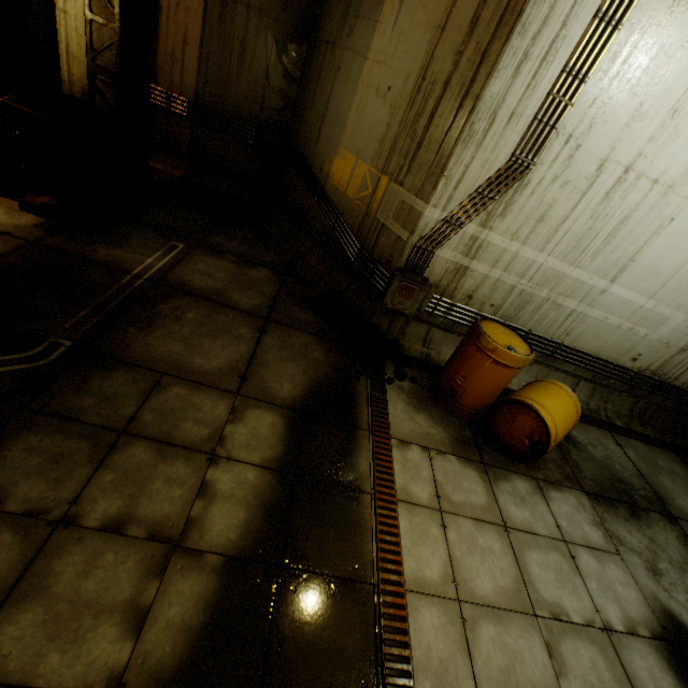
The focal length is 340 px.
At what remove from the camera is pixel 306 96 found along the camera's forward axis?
21.0 feet

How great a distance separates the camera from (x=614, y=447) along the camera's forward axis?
5547 millimetres

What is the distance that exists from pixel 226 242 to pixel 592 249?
575 centimetres

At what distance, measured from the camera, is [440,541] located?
3154 millimetres

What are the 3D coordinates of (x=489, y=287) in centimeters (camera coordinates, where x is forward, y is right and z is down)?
(514, 218, -84)

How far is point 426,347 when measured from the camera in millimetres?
5633

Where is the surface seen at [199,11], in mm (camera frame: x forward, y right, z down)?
(6023, -2532, -5826)

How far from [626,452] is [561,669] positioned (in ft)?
13.6

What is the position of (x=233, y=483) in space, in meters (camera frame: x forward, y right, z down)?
(2.88, -0.92, 1.17)

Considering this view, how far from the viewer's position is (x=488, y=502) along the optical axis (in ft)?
12.2

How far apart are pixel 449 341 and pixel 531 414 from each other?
6.22 feet

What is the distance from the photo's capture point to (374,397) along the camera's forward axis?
4.35m

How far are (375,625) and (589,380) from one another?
5.69m

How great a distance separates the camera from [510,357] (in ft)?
13.2

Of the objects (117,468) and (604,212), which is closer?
(117,468)

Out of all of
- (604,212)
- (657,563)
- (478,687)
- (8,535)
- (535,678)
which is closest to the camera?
(8,535)

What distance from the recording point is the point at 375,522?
305cm

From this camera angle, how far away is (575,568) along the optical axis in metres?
3.47

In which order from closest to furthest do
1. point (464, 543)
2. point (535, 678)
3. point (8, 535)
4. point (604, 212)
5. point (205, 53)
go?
point (8, 535) < point (535, 678) < point (464, 543) < point (604, 212) < point (205, 53)

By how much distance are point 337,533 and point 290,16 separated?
26.3 feet

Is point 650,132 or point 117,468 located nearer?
point 117,468

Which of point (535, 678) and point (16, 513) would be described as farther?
point (535, 678)

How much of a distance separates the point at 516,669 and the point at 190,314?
4.61m
